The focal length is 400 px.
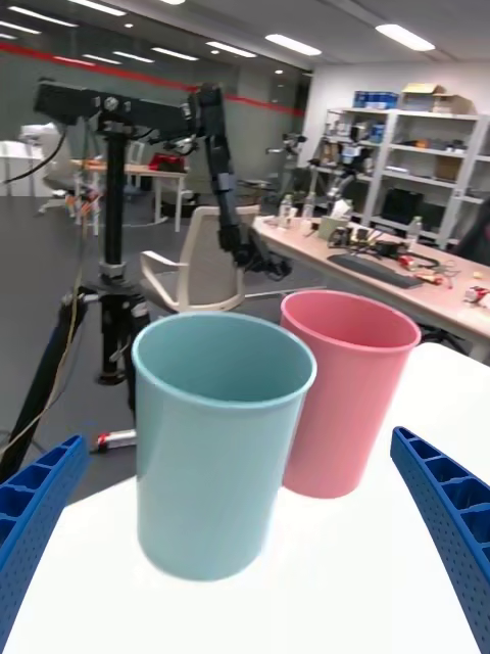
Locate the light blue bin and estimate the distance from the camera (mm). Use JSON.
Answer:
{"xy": [222, 439], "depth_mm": 304}

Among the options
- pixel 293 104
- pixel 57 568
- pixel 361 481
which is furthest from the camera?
pixel 293 104

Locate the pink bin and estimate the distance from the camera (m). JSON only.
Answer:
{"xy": [346, 404], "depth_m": 0.436}

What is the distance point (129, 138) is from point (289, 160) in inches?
312.79

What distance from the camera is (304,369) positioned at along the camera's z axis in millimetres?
377

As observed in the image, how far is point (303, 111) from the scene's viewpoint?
25.955ft

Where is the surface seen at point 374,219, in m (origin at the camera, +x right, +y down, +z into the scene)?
(2.422, -2.031, 7.385)

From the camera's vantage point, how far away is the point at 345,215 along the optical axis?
7.854 ft

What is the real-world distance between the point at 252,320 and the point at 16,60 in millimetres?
7051

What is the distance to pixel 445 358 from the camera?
3.044 feet

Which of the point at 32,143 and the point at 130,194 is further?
the point at 130,194

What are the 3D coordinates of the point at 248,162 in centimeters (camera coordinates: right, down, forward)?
(10.5, -319.0, 767.7)

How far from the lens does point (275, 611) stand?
375mm

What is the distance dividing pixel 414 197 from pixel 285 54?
11.290 feet

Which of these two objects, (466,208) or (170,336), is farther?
(466,208)

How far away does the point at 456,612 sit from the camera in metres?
0.392

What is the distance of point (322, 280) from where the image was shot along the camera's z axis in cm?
414.2

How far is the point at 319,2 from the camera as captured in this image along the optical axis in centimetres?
523.9

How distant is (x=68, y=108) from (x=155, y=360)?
17.47 inches
